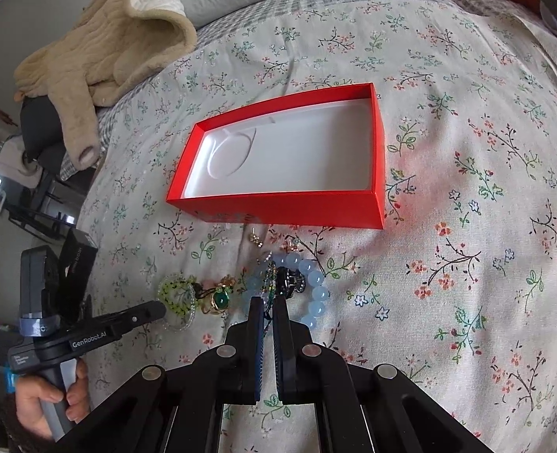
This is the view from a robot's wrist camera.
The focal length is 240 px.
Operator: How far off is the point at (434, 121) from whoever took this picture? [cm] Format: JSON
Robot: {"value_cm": 17.2}
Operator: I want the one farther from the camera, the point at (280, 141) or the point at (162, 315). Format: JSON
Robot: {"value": "point at (162, 315)"}
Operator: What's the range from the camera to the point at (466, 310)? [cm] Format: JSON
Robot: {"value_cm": 12.0}
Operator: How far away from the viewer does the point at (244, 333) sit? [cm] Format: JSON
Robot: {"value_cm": 8.9}
